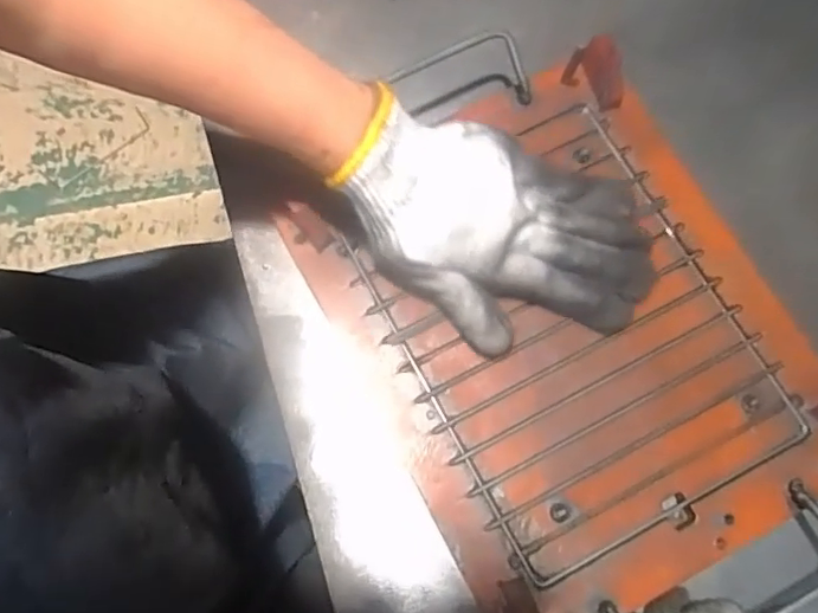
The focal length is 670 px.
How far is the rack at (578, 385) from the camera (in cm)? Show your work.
Endpoints: (519, 134), (740, 481)
Actual span: about 24.4 cm
Span in the image = sqrt((740 - 519)^2 + (481 - 134)^2) = 411 px
Distance = focal length * actual span / span in the image = 670 * 24.4 / 411 = 39.8 cm
